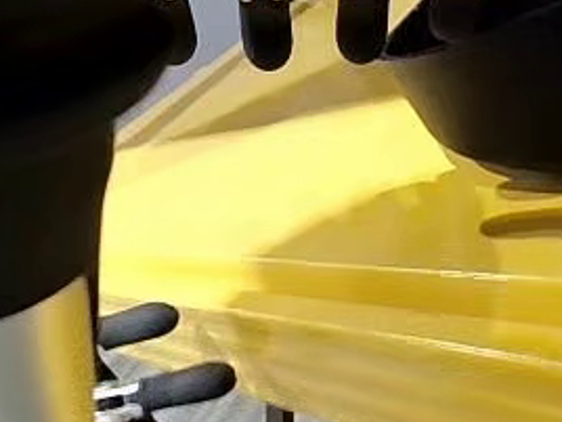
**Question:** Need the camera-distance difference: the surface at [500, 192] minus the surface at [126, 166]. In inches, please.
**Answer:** about -19.6 inches

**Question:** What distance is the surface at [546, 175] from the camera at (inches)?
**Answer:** about 7.5 inches

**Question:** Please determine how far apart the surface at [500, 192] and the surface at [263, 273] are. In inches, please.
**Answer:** about 4.0 inches

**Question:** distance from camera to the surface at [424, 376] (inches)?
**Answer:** about 7.2 inches

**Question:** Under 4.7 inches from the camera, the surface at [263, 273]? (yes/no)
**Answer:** no

